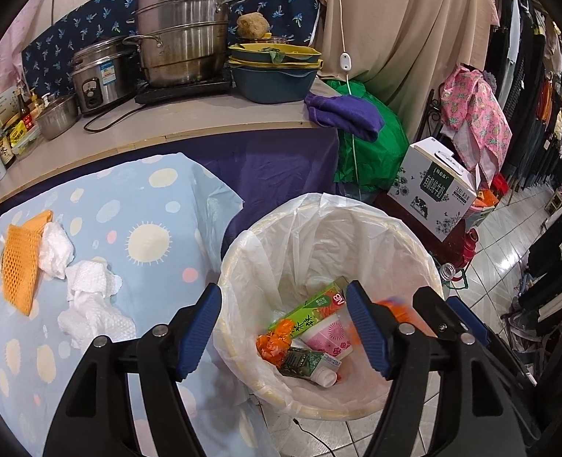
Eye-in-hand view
The distance from the camera to the spot at (456, 217) is 55.6 centimeters.
The distance from the camera to the spot at (155, 264) is 24.4 centimeters.
The distance from the camera to the spot at (431, 260) is 23.4 centimeters.
The distance from the camera to the spot at (241, 218) is 73.2 centimeters.
The distance from the camera to the spot at (122, 86) is 50.7 centimeters.
The distance from the camera to the spot at (344, 165) is 68.1 centimeters.
Going straight from the spot at (431, 260) to the spot at (122, 86) covers 93.3 centimeters.
The spot at (264, 140) is at a depth of 55.7 centimeters.
